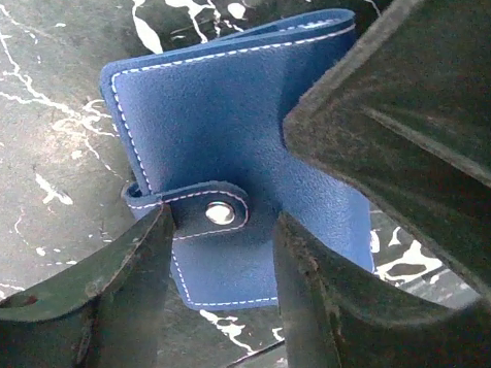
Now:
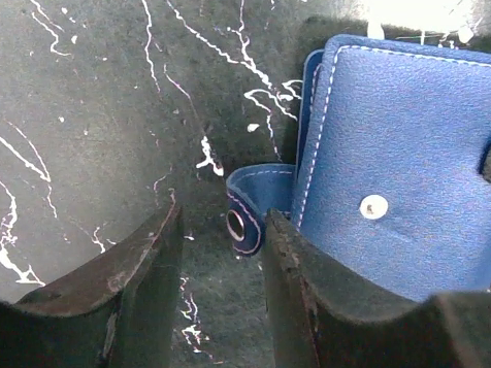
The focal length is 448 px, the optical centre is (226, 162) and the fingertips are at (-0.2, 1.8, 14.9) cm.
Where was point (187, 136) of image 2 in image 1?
[21, 179]
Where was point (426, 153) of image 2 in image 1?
[243, 145]
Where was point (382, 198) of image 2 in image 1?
[226, 204]
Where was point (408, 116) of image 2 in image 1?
[204, 119]
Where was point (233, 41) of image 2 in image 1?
[16, 83]
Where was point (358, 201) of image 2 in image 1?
[203, 213]
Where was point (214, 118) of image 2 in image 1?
[36, 156]
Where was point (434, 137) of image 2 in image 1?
[238, 131]
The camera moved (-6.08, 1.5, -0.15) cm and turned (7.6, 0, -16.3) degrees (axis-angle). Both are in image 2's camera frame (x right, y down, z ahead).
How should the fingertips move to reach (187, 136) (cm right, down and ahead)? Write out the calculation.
In image 1: (21, 179)
Lens distortion: small
Corrected for the turn = (21, 179) rotated by (-7.6, 0, 16.3) degrees = (15, 179)
Disparity in x = 15 - 187 = -172 px
Pixels from centre = 15 - 226 = -211 px
Depth = (focal length * move right - pixels from centre * move ahead) / disparity = (448 * (-6.08) - (-211) * (-0.15)) / (-172) = (-2723.84 - 31.65) / (-172) = -2755.49 / (-172) = 16.0 cm
Right of the camera = (x - centre x) * depth / focal length = (187 - 226) * 16.0 / 448 = -1.4 cm
Down from the camera = (y - centre y) * depth / focal length = (136 - 162) * 16.0 / 448 = -0.9 cm
From the fingertips = (right, down, depth) - fingertips = (-1.4, -0.9, 16.0) - (-0.2, 1.8, 14.9) = (-1.2, -2.7, 1.1) cm
Would the fingertips close on that exact spot? no
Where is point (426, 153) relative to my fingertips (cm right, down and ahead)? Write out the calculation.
In image 1: (243, 145)
Lens distortion: small
Corrected for the turn = (243, 145) rotated by (-7.6, 0, 16.3) degrees = (239, 209)
Disparity in x = 239 - 426 = -187 px
Pixels from centre = 239 - 226 = 13 px
Depth = (focal length * move right - pixels from centre * move ahead) / disparity = (448 * (-6.08) - 13 * (-0.15)) / (-187) = (-2723.84 - (-1.95)) / (-187) = -2721.89 / (-187) = 14.6 cm
Right of the camera = (x - centre x) * depth / focal length = (426 - 226) * 14.6 / 448 = 6.5 cm
Down from the camera = (y - centre y) * depth / focal length = (153 - 162) * 14.6 / 448 = -0.3 cm
From the fingertips = (right, down, depth) - fingertips = (6.5, -0.3, 14.6) - (-0.2, 1.8, 14.9) = (6.7, -2.1, -0.3) cm
Would the fingertips close on that exact spot? no
